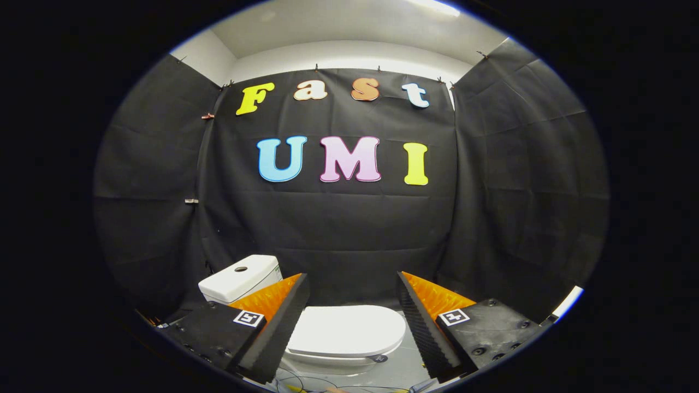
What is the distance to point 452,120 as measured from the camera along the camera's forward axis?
103.8 cm

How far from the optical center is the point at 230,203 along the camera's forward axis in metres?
0.899

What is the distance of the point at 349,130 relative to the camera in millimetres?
1003

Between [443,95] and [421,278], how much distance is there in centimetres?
158.4

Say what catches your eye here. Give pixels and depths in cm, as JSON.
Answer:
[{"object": "round flush button", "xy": [241, 269], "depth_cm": 46.9}, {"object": "black cloth wall", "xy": [338, 240], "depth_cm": 95.9}]

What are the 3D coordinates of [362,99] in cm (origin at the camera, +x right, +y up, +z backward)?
(5.2, 82.3, -102.7)

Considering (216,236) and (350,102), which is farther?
(350,102)

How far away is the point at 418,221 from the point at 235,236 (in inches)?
43.76

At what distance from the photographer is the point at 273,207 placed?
92.8 cm

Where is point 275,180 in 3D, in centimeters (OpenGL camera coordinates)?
(-44.9, 15.4, -94.0)

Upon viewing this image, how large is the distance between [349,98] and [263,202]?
95.2 centimetres

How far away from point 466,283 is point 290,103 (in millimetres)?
1740

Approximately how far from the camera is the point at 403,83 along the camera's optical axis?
104.9cm

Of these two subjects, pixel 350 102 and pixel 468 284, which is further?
pixel 350 102

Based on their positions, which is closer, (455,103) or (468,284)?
(468,284)

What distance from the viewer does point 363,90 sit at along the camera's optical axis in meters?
1.032

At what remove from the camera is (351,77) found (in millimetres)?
1030

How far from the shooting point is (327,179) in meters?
0.971
